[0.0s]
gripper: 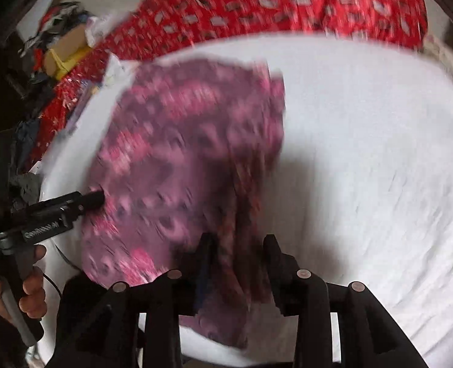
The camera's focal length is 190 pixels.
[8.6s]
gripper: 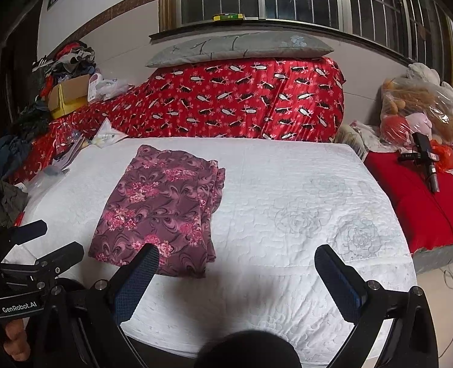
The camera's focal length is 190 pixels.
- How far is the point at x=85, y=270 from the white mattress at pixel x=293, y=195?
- 44.8cm.
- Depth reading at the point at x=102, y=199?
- 37.7cm.
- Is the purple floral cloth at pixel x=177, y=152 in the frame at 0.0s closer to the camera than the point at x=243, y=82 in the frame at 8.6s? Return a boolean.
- True
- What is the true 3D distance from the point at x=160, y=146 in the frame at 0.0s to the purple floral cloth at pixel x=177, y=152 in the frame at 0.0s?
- 2.3cm.
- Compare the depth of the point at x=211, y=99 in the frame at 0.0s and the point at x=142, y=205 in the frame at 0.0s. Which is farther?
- The point at x=211, y=99 in the frame at 0.0s.
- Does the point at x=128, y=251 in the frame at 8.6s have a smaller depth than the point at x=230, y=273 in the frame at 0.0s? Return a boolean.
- False
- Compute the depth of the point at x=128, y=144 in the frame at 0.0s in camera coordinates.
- 18.6cm.
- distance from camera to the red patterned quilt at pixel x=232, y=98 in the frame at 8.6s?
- 63.3cm.
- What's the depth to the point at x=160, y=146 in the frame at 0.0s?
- 15.3cm.
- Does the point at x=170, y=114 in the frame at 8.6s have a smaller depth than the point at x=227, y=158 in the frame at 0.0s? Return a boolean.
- False
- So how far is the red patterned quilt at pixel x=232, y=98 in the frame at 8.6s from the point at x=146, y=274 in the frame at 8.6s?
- 65.7cm.
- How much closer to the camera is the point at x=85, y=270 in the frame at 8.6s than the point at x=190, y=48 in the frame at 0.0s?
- 20.4cm.
